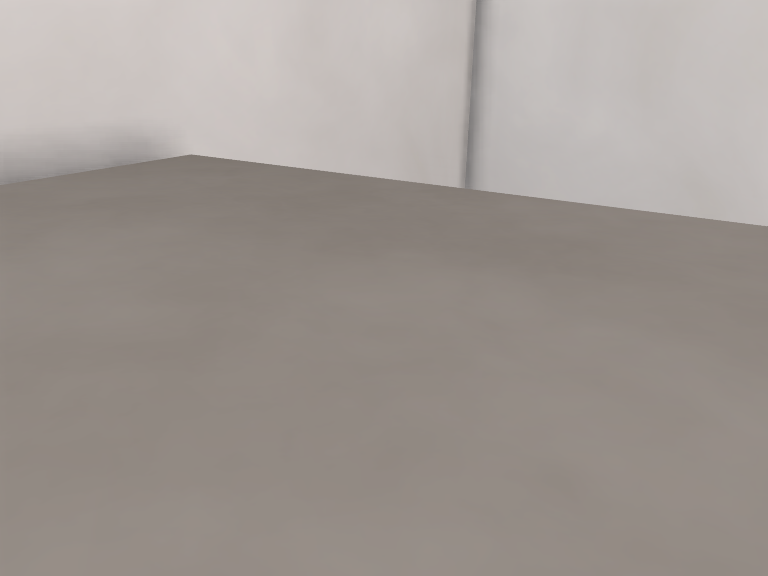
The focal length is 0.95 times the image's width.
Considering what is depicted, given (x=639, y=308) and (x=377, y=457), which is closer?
(x=377, y=457)

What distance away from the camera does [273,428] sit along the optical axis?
0.202 meters

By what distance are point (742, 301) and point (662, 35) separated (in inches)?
37.05

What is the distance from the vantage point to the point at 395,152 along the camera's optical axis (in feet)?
3.586

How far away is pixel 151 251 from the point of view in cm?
36.4

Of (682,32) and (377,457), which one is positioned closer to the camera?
(377,457)

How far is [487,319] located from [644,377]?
6.7cm

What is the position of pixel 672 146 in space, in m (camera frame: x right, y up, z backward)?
(0.457, 0.224, -1.160)

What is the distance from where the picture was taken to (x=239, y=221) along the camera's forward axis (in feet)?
1.405

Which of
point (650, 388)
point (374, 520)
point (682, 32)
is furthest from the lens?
point (682, 32)

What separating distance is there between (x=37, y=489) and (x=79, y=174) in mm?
435

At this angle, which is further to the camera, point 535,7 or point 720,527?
point 535,7

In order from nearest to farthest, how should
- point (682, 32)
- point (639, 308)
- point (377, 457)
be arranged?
point (377, 457), point (639, 308), point (682, 32)

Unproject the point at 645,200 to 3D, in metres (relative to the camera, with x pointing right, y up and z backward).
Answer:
(0.429, 0.144, -1.202)

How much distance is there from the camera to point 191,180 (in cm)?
54.6

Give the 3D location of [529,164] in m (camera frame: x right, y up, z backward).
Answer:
(0.254, 0.216, -1.281)

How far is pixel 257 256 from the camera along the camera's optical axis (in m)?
0.360

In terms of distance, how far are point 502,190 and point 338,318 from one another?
1.077 meters

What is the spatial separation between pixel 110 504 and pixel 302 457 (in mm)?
47

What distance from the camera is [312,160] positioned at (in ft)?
2.979

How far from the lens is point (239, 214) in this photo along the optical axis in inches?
17.53

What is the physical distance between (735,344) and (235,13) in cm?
62.7

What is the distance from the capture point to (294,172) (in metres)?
0.591
